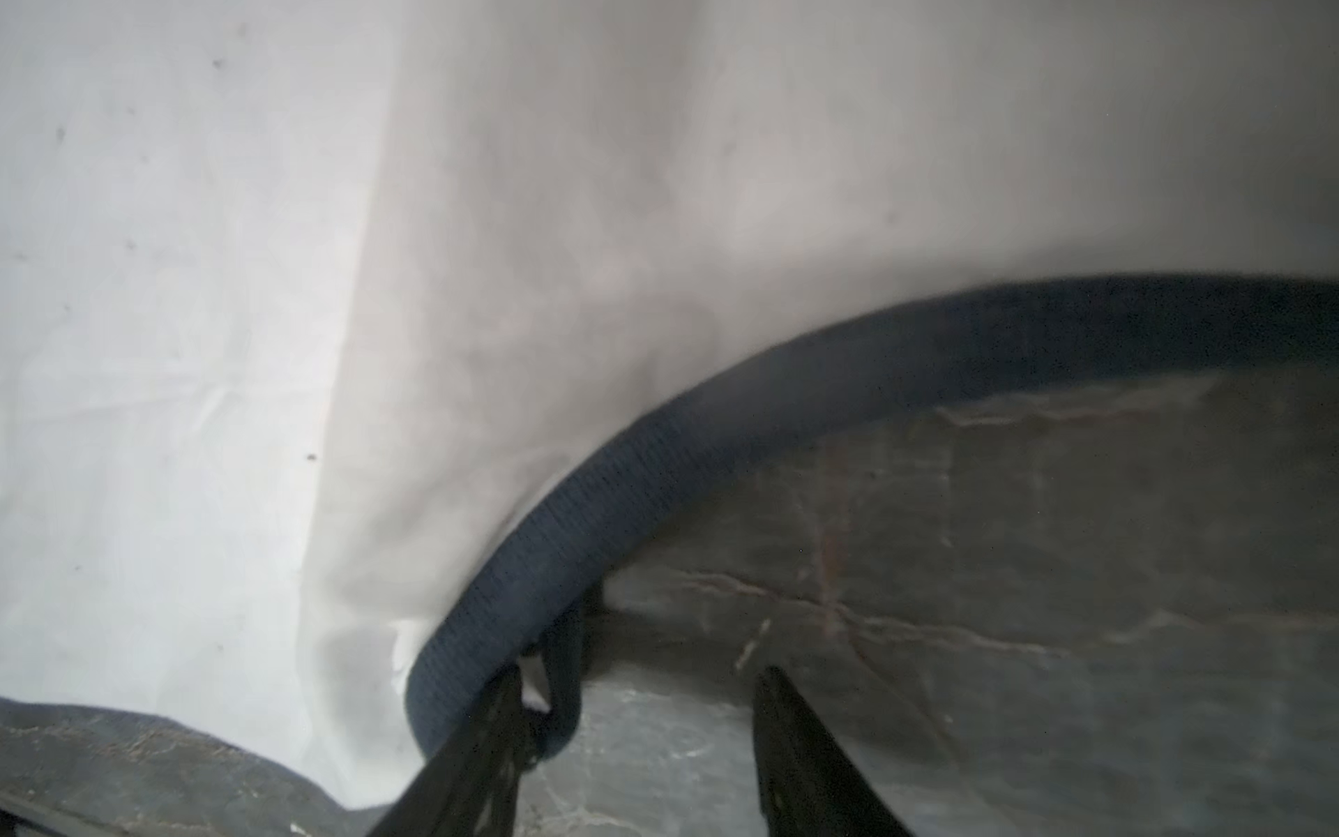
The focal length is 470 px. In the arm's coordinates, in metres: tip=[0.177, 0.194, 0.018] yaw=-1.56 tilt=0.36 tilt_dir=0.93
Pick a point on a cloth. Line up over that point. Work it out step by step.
Cloth: at (774, 161)
Spot straight below the gripper: (652, 653)
Offset right in the image ~ 0.020 m
Offset up in the image ~ 0.091 m
Image right, in the arm's axes = (cos(yaw), sin(yaw)) = (cos(-1.56), sin(-1.56)) = (0.011, -1.000)
Image up, in the arm's axes = (-sin(yaw), cos(yaw)) = (1.000, 0.011)
Move = offset right * image right + offset up * image up = 0.020 * (0.011, -1.000) + 0.091 * (1.000, 0.011) = (0.091, -0.019) m
New position = tip + move = (0.177, 0.194) + (0.091, -0.019) = (0.268, 0.175) m
Length of the move = sqrt(0.091**2 + (-0.019)**2) = 0.093 m
Lined up already (within 0.02 m)? 0.093 >= 0.02, so no
